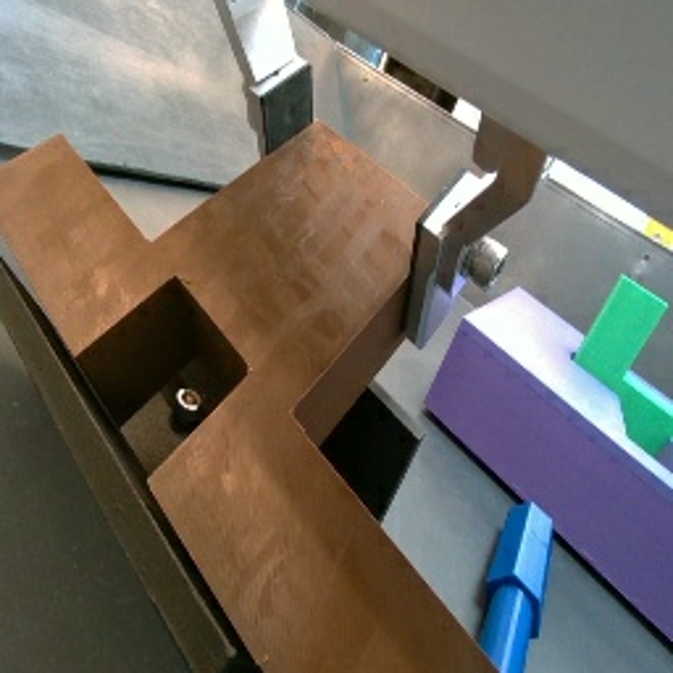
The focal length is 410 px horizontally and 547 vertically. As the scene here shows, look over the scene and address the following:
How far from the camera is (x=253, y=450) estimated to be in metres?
0.09

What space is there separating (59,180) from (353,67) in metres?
0.56

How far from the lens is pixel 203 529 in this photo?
0.08 metres

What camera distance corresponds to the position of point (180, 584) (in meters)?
0.08

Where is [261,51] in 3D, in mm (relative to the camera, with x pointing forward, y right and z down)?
(126, -21, -66)

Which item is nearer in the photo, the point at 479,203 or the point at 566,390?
the point at 479,203

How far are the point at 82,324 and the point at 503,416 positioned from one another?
21.4 centimetres

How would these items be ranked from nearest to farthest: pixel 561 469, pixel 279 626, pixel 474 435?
pixel 279 626
pixel 561 469
pixel 474 435

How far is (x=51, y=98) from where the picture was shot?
0.26 metres

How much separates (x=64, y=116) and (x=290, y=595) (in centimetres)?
29.6

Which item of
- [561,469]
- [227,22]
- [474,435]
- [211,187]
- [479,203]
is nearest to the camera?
[479,203]

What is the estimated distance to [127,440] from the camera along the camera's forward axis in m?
0.14

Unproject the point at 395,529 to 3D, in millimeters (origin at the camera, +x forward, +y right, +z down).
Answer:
(177, 29, 63)

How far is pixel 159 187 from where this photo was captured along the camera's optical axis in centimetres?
32.3

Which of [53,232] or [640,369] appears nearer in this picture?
[53,232]

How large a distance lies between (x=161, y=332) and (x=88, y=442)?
0.100ft

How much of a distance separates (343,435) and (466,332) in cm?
12.6

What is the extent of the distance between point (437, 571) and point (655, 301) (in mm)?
220

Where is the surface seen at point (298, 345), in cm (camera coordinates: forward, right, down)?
(9.9, -0.7, 0.2)

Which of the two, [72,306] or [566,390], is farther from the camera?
[566,390]

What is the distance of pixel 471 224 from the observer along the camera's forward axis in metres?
0.10

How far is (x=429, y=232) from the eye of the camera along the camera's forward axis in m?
0.10

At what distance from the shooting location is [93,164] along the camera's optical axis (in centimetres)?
28.3
